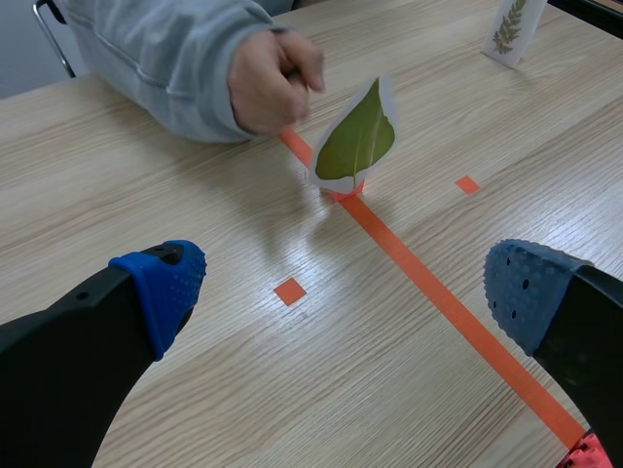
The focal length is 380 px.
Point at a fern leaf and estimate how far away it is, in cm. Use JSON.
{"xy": [510, 28], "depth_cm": 48.2}
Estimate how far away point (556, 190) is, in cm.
39.3
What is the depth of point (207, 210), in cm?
36.2
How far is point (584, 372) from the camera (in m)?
0.082
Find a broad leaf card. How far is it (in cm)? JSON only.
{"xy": [358, 136], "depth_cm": 30.3}
